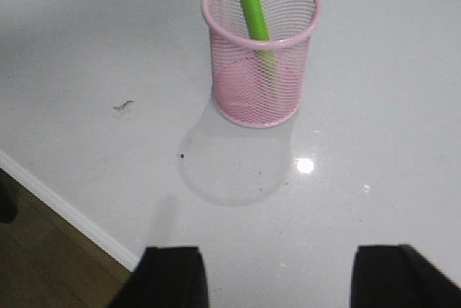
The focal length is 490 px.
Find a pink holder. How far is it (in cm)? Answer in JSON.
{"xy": [257, 74], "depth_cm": 36.7}
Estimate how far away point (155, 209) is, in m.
0.371
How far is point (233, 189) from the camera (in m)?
0.384
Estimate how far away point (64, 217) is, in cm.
36.9
